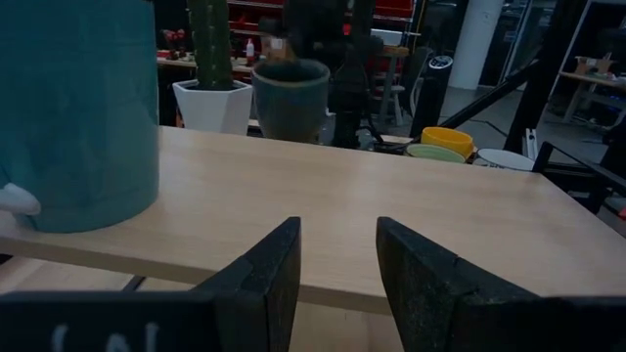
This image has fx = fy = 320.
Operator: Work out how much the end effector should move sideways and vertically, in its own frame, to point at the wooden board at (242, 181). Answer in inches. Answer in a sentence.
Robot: The gripper should go 2.6 inches to the left and 1.1 inches down.
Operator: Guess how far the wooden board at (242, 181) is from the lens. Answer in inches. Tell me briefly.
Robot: 9.4 inches, roughly.
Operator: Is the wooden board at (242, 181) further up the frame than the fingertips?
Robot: Yes.
